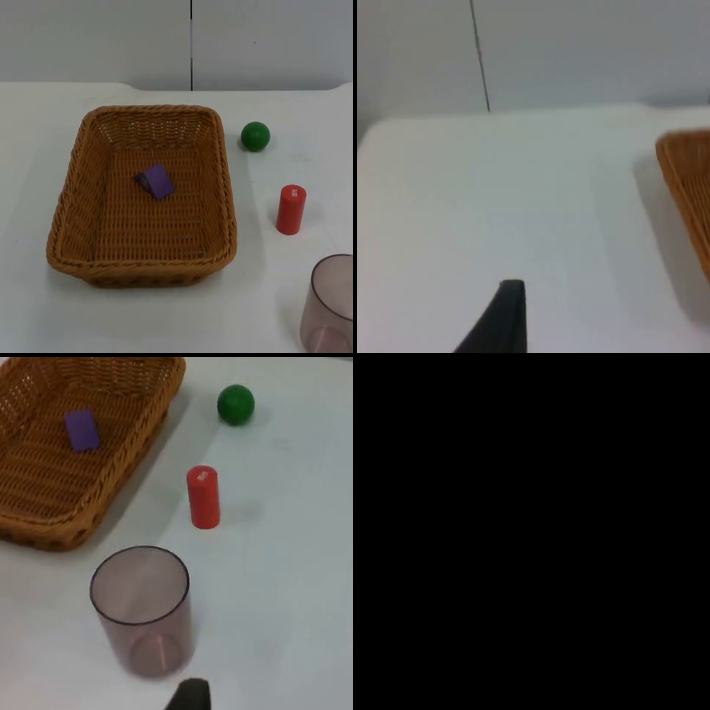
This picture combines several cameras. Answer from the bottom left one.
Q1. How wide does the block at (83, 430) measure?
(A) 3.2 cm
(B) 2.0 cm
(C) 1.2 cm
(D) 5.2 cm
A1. (A) 3.2 cm

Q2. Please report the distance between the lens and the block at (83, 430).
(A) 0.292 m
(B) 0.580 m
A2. (B) 0.580 m

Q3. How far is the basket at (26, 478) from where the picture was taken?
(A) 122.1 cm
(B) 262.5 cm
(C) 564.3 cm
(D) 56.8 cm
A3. (D) 56.8 cm

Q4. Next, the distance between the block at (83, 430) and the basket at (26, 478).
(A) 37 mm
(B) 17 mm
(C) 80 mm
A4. (C) 80 mm

